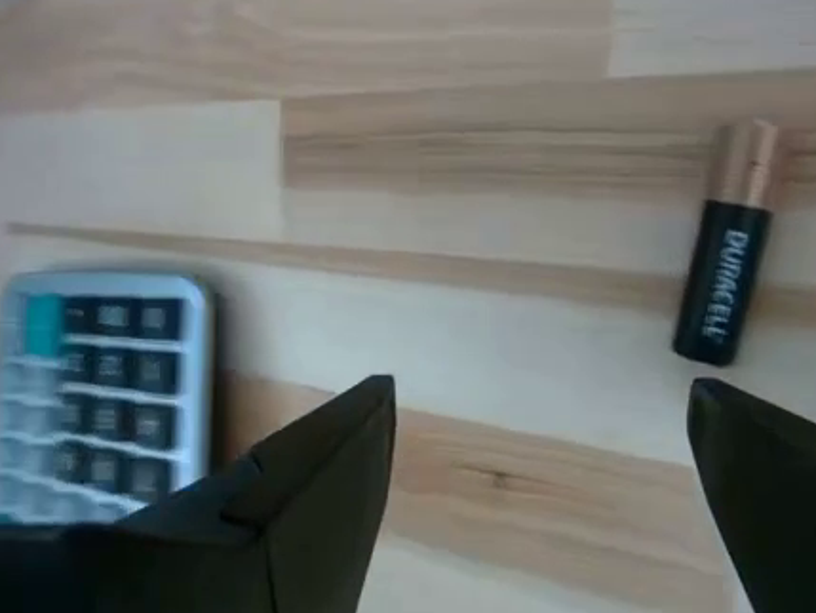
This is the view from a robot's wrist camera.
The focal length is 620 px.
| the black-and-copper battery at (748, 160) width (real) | 1.2 centimetres |
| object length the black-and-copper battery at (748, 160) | 4.8 centimetres |
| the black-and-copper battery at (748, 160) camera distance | 11.7 centimetres |
